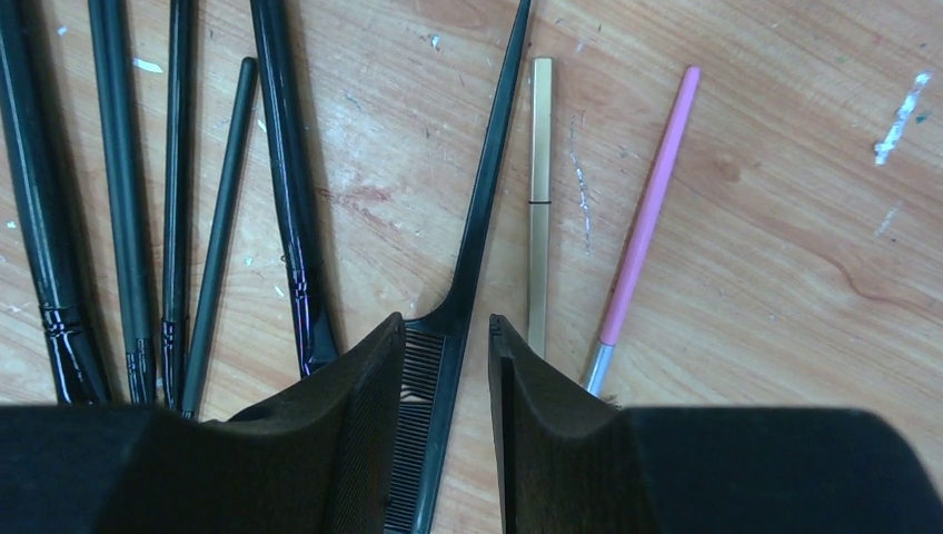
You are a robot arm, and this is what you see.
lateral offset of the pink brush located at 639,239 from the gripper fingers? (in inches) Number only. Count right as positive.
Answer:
+2.3
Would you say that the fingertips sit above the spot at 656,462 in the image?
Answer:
yes
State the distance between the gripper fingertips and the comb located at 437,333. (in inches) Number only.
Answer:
0.4
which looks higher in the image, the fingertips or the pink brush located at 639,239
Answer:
the pink brush located at 639,239
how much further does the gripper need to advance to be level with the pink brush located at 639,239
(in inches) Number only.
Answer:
0.7
